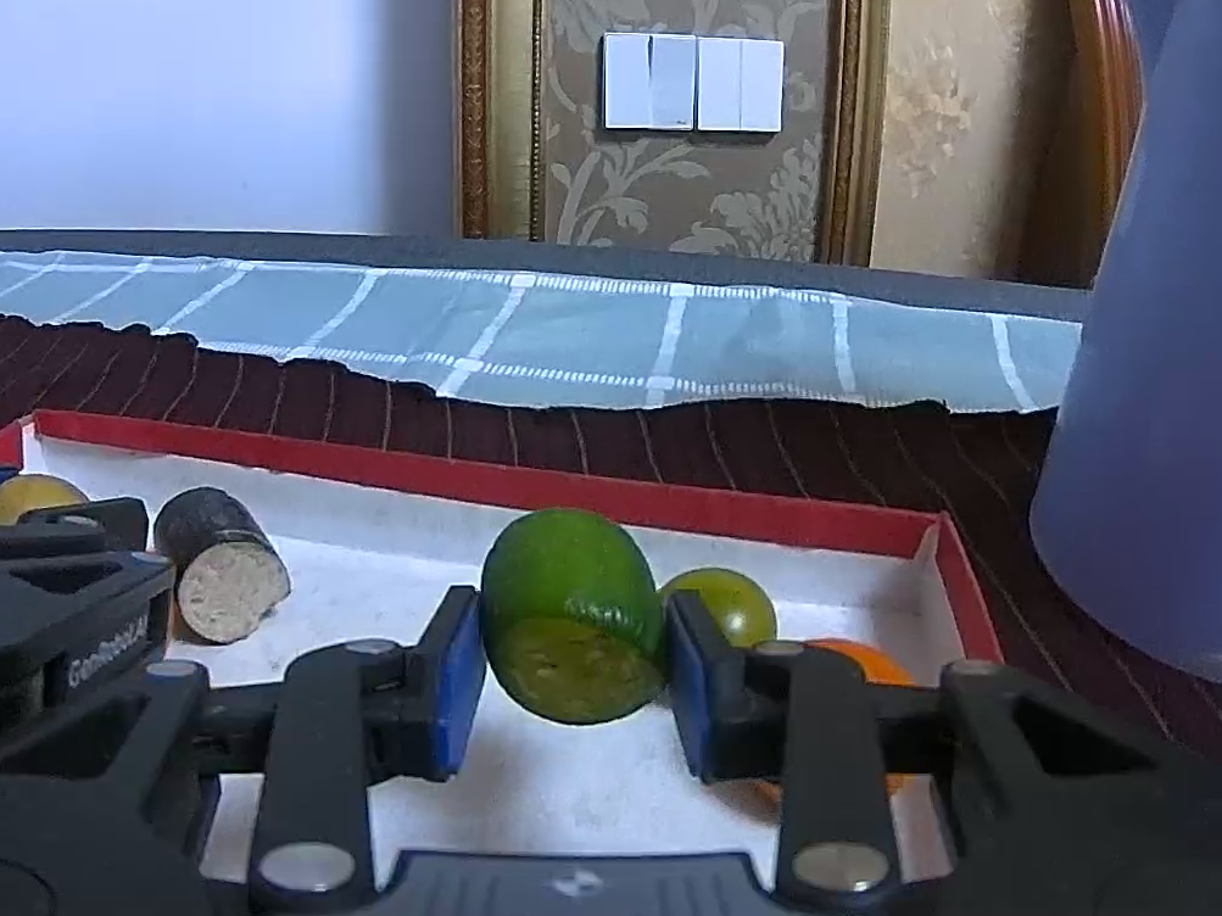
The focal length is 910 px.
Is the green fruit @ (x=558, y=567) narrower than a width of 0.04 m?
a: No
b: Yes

b

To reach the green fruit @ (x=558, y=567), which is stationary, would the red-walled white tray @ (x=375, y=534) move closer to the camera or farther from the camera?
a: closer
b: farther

a

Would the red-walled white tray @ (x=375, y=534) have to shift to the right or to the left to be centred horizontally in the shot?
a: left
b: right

b

